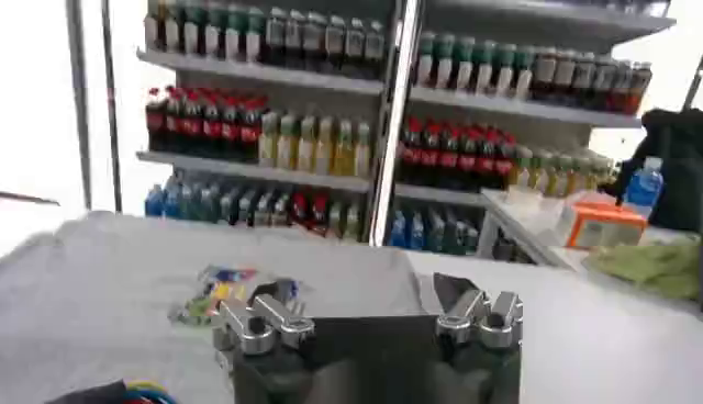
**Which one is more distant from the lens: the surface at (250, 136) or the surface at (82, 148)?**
I'd go with the surface at (82, 148).

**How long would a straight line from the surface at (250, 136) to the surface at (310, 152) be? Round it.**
approx 23 cm

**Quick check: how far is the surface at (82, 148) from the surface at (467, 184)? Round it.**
About 206 cm.

